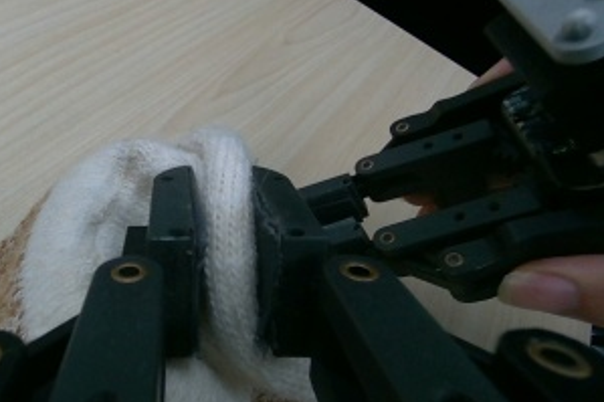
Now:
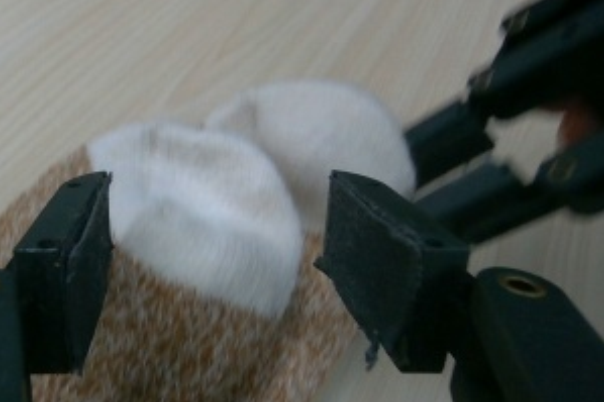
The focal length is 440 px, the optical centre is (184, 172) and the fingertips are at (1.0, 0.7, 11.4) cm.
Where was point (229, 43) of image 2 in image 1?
[231, 82]
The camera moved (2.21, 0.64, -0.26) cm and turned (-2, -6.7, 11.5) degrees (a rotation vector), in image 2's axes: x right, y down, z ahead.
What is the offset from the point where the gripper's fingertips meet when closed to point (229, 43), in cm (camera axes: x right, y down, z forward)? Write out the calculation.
Same point in image 1: (231, 82)
Lens distortion: small
With the camera's turn undone = (231, 82) rotated by (2, 6.7, -11.5) degrees = (263, 51)
Shift in x = 263 - 229 = 34 px
Pixels from centre = 263 - 184 = 79 px
Depth = (focal length * move right - pixels from centre * move ahead) / shift = (440 * 2.21 - 79 * (-0.26)) / 34 = (972.4 - (-20.54)) / 34 = 992.94 / 34 = 29.2 cm
Right of the camera = (x - centre x) * depth / focal length = (229 - 184) * 29.2 / 440 = 3.0 cm
Down from the camera = (y - centre y) * depth / focal length = (43 - 172) * 29.2 / 440 = -8.6 cm
From the fingertips = (right, down, depth) - fingertips = (3.0, -8.6, 29.2) - (1.0, 0.7, 11.4) = (2.0, -9.3, 17.8) cm
Is that point where the fingertips would close? no
